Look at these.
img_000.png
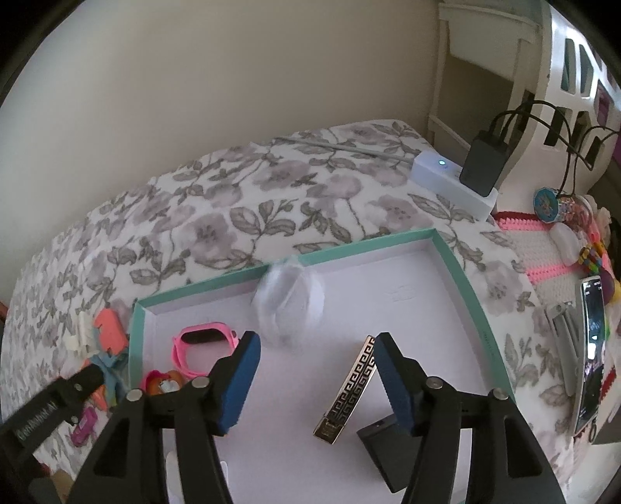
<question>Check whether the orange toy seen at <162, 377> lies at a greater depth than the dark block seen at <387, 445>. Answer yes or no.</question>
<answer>yes</answer>
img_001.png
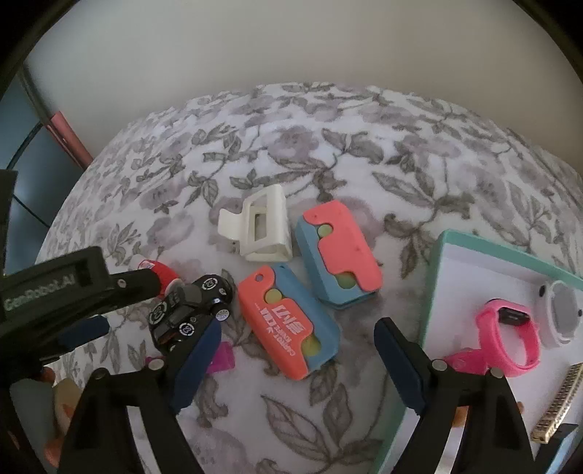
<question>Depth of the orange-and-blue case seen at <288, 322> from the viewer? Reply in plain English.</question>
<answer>The depth of the orange-and-blue case seen at <288, 322> is 5 inches.</answer>
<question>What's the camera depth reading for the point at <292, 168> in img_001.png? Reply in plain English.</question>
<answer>The distance between the camera and the point at <292, 168> in img_001.png comes out to 8 inches.</answer>
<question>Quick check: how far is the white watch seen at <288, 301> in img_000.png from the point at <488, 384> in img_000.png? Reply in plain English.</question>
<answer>The Euclidean distance from the white watch seen at <288, 301> in img_000.png to the point at <488, 384> in img_000.png measures 7 inches.</answer>
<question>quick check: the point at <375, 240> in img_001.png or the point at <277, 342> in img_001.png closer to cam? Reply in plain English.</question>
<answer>Between the point at <375, 240> in img_001.png and the point at <277, 342> in img_001.png, the one more in the foreground is the point at <277, 342> in img_001.png.</answer>
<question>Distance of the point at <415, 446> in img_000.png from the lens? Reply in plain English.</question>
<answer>The image puts the point at <415, 446> in img_000.png at a depth of 4 inches.</answer>
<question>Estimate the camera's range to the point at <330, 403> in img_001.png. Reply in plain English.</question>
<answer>The depth at the point at <330, 403> in img_001.png is 5 inches.</answer>
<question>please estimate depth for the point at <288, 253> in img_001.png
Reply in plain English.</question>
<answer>The point at <288, 253> in img_001.png lies at roughly 6 inches from the camera.</answer>
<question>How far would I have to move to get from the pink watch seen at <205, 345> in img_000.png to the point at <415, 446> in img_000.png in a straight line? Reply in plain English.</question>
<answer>The distance from the pink watch seen at <205, 345> in img_000.png to the point at <415, 446> in img_000.png is 7 inches.</answer>
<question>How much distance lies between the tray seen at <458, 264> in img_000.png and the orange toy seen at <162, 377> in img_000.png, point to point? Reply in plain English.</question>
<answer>From the tray seen at <458, 264> in img_000.png to the orange toy seen at <162, 377> in img_000.png it is 10 inches.</answer>
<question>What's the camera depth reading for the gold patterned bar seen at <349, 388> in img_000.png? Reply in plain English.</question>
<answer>The estimated depth of the gold patterned bar seen at <349, 388> in img_000.png from the camera is 6 inches.</answer>
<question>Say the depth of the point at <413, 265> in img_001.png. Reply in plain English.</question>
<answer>The distance from the camera to the point at <413, 265> in img_001.png is 6 inches.</answer>
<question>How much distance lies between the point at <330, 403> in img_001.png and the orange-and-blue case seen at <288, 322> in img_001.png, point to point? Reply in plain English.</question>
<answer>Between the point at <330, 403> in img_001.png and the orange-and-blue case seen at <288, 322> in img_001.png, the distance is 2 inches.</answer>
